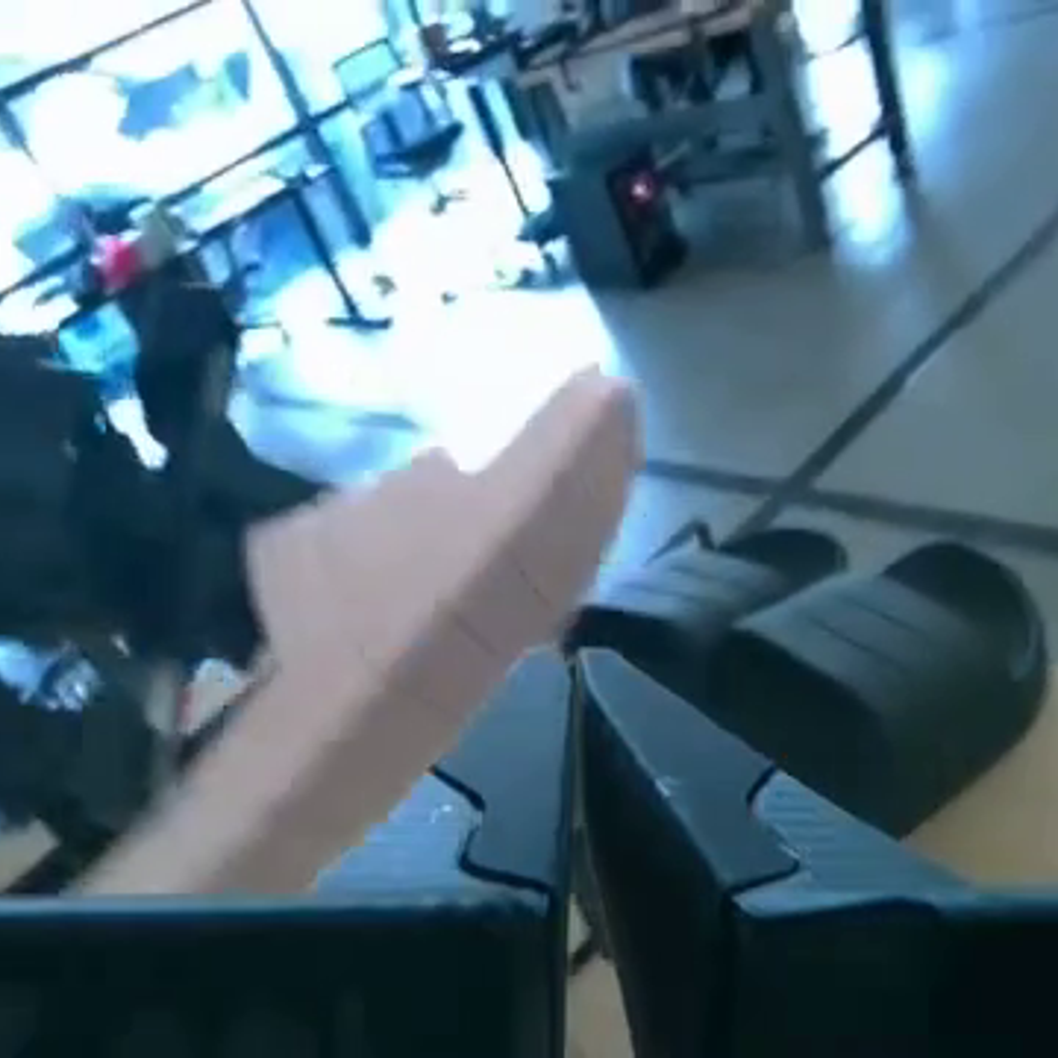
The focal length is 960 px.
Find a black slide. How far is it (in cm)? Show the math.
Position in the image: (880, 677)
Opposite edges: (806, 590), (985, 769)
Size in pixels = sqrt((985 - 806)^2 + (769 - 590)^2) = 253 px
Actual size ≈ 9.5 cm
Distance = focal length * actual size / size in pixels = 960 * 9.5 / 253 = 36.0 cm
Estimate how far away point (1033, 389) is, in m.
2.371
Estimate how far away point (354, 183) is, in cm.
542.3
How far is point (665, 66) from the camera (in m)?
4.111
